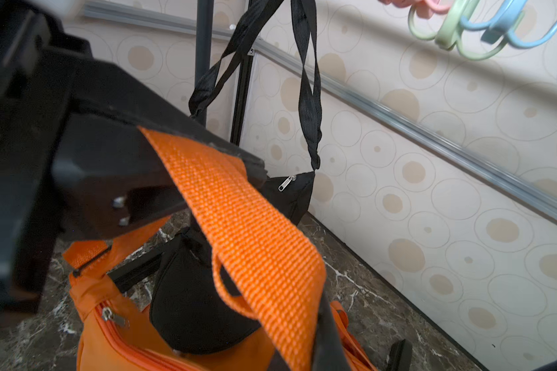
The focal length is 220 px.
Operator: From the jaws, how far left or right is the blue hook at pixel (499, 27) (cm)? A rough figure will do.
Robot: Right: 13cm
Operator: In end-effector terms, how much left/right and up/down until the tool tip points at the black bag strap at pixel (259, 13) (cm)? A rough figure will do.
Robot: Left: 6cm, then up: 12cm
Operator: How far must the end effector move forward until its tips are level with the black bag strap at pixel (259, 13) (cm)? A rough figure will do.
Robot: About 24cm
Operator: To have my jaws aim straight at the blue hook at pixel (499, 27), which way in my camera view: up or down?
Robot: Up
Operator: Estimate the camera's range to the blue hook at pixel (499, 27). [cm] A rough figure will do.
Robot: About 16cm
